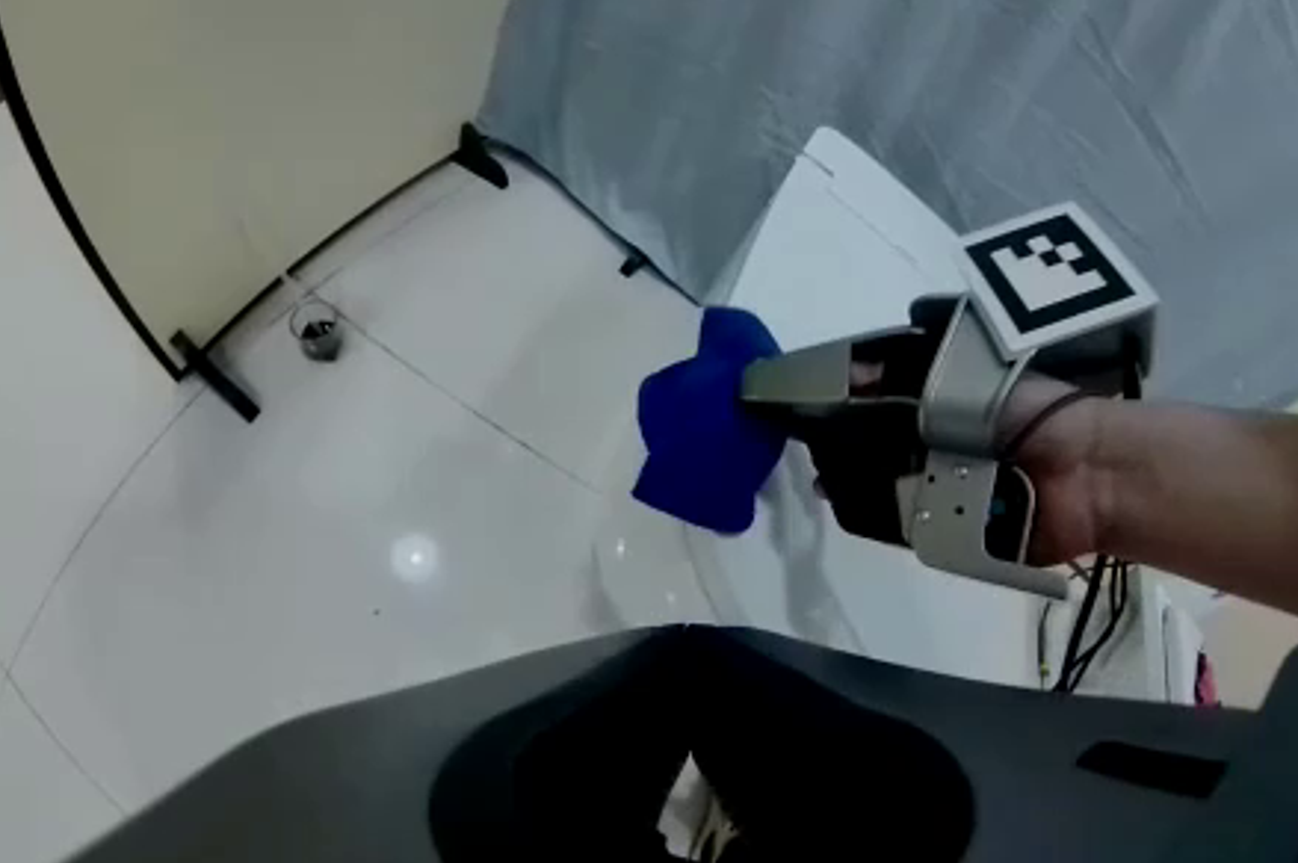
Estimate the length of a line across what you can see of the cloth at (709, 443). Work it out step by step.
Actual span ≈ 13.5 cm
Edges: (707, 527), (714, 308)
Span in pixels = sqrt((714 - 707)^2 + (527 - 308)^2) = 219 px
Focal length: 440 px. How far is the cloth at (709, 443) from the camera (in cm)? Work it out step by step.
Distance from the camera = focal length * actual span / span in pixels = 440 * 13.5 / 219 = 27.1 cm
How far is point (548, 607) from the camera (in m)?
0.58
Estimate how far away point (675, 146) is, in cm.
79.9
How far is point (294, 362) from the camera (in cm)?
54.8
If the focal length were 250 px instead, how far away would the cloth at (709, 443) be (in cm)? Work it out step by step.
Distance from the camera = focal length * actual span / span in pixels = 250 * 13.5 / 219 = 15.4 cm
